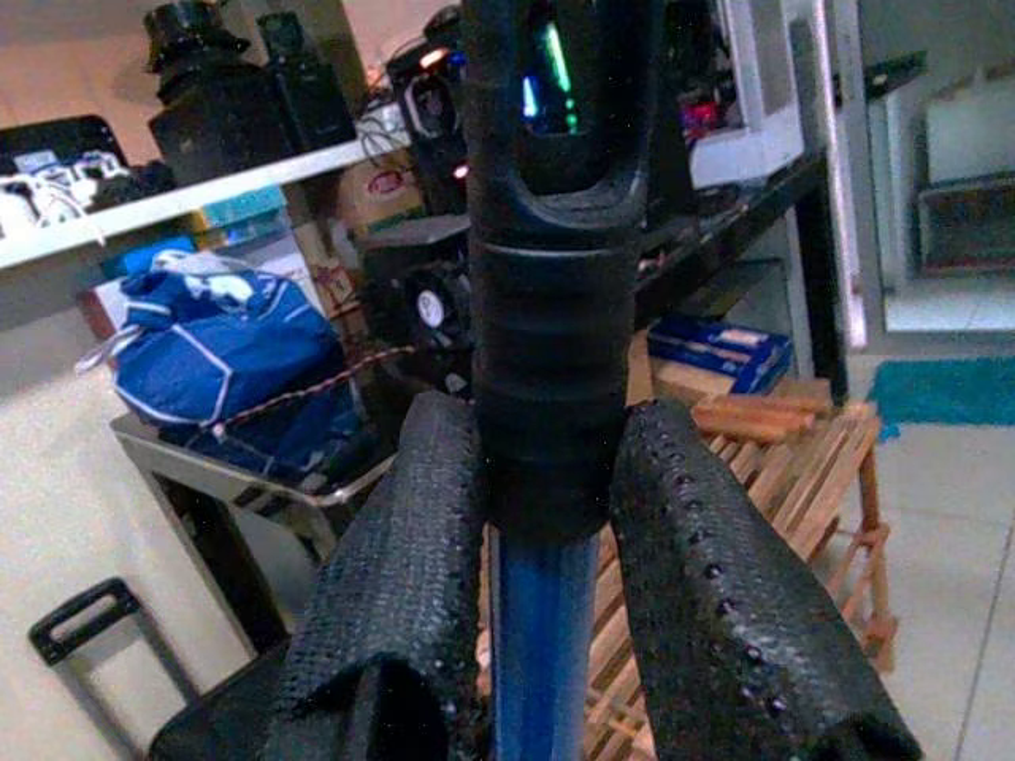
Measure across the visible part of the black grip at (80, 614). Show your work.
Real size ≈ 7.7 cm
Opposite edges: (70, 598), (95, 637)
Size in pixels = √((95 - 70)² + (637 - 598)²) = 46 px
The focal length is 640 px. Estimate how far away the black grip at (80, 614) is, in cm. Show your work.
Depth = focal length × real size / size in pixels = 640 × 7.7 / 46 = 107.1 cm
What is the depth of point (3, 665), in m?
1.010
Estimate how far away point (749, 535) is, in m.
0.067
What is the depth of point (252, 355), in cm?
84.9
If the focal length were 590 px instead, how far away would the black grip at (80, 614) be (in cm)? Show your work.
Depth = focal length × real size / size in pixels = 590 × 7.7 / 46 = 98.8 cm
